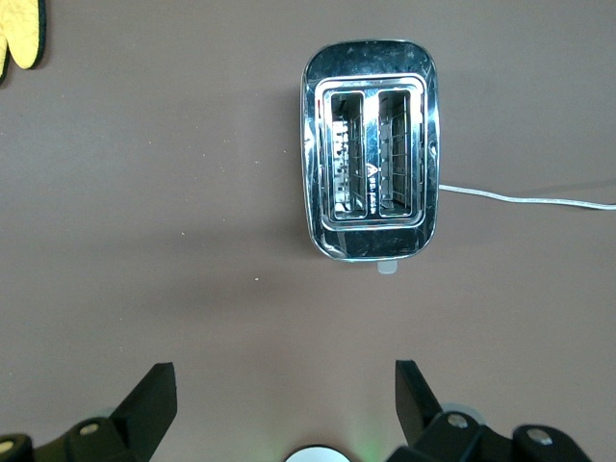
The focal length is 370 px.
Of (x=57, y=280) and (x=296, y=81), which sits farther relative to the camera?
(x=57, y=280)

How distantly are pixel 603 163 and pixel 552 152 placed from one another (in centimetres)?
8.3

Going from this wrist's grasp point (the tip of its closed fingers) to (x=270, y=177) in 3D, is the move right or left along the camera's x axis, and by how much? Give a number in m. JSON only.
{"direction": "left", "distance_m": 0.053}

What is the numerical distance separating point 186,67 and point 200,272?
33.2 cm

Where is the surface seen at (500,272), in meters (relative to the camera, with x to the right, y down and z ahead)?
(0.322, 0.068, 0.629)

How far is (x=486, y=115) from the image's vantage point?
582 millimetres

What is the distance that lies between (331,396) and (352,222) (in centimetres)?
39.3

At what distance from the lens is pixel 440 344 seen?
655 mm

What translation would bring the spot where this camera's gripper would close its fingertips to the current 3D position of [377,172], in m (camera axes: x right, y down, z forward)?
(0.087, -0.128, 0.260)

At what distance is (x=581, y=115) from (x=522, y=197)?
0.15 m

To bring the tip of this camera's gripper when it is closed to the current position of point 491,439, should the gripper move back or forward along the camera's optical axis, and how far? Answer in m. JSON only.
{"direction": "back", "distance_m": 0.060}

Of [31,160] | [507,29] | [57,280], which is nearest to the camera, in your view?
[507,29]

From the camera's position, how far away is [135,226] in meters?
0.62

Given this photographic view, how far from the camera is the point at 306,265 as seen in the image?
0.63m

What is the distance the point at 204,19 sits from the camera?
1.852 ft

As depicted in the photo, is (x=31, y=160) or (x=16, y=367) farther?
(x=16, y=367)

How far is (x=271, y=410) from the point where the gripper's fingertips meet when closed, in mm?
590

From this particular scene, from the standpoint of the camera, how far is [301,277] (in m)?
0.64

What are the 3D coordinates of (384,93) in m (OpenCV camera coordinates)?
(0.083, -0.156, 0.418)

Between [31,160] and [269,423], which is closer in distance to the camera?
[31,160]

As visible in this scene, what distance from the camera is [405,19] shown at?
0.56 metres

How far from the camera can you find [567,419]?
676mm

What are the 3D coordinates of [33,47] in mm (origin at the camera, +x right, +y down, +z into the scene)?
(-423, -283, 564)

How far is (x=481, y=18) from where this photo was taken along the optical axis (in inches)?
21.92

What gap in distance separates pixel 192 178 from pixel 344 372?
0.43 m

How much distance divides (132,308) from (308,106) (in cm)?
47.8

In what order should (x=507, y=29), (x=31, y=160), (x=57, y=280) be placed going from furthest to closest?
(x=57, y=280)
(x=31, y=160)
(x=507, y=29)
